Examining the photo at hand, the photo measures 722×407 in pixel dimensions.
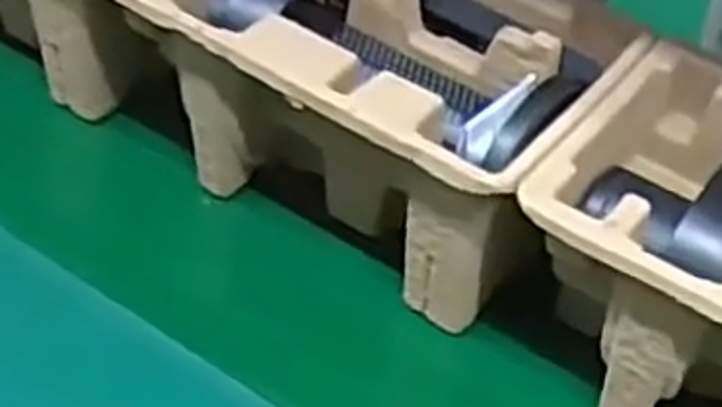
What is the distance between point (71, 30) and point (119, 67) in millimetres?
29

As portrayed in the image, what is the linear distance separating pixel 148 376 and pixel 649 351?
0.208 metres

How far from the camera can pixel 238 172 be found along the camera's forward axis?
584 mm

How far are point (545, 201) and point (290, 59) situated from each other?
0.129m

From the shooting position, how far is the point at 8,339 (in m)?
0.511

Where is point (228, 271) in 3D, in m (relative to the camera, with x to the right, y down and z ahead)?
(-0.067, 0.035, 0.608)

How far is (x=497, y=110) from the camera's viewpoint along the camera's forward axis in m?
0.512

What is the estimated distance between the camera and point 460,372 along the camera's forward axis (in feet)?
1.779

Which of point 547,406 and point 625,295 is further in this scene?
point 547,406

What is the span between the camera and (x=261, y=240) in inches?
23.47

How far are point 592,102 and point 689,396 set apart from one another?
0.143 metres

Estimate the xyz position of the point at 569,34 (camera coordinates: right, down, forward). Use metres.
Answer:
(0.097, -0.079, 0.551)

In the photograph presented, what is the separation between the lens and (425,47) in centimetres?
57.4

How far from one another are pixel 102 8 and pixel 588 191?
0.243 metres

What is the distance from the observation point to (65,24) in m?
0.587

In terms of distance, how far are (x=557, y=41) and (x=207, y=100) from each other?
164 mm

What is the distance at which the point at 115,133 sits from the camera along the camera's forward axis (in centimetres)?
63.6

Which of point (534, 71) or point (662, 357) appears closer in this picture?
point (662, 357)

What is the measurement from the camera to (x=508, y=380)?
21.00 inches

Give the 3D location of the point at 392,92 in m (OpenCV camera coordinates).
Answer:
(0.013, -0.046, 0.498)
